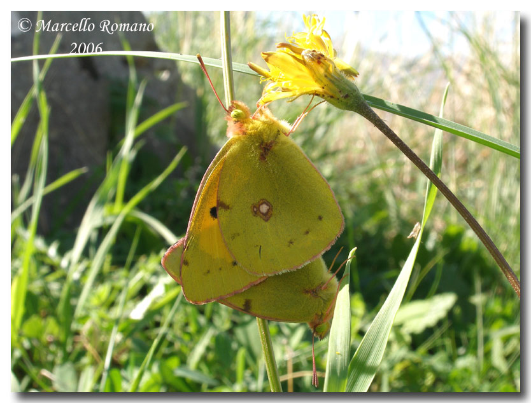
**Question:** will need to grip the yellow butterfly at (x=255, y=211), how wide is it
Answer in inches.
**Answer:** 0.9 in

